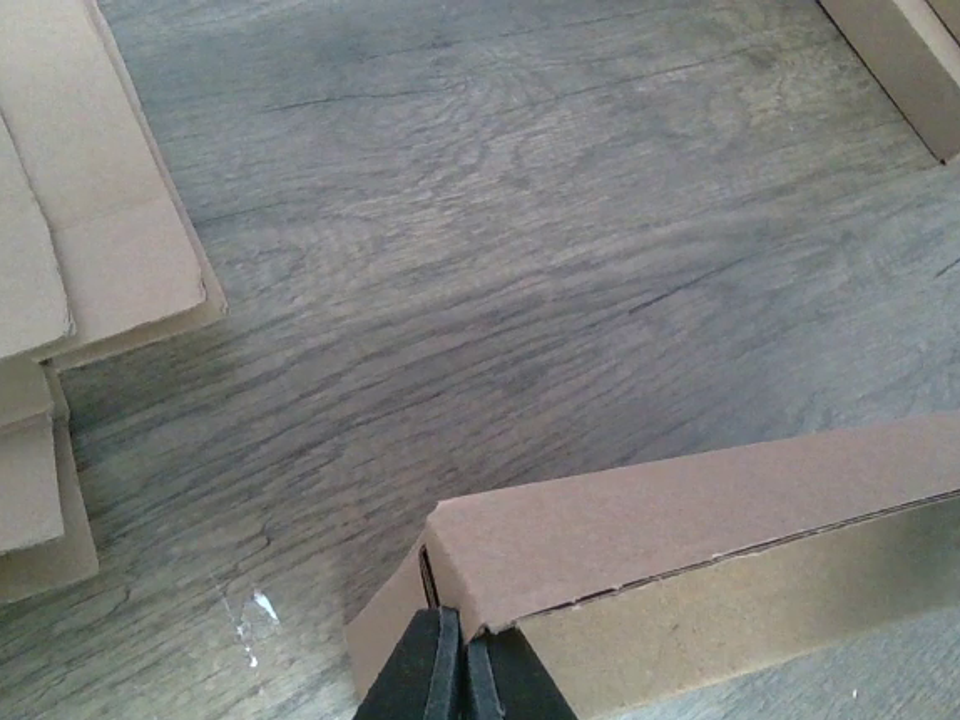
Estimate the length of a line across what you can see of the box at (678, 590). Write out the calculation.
Physical size ≈ 3.6 cm
Edges: (656, 463), (696, 686)
Apparent size = √((696 − 656)² + (686 − 463)²) = 227 px
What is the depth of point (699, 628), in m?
0.099
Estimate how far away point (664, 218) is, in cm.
31.0
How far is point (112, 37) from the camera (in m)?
0.267
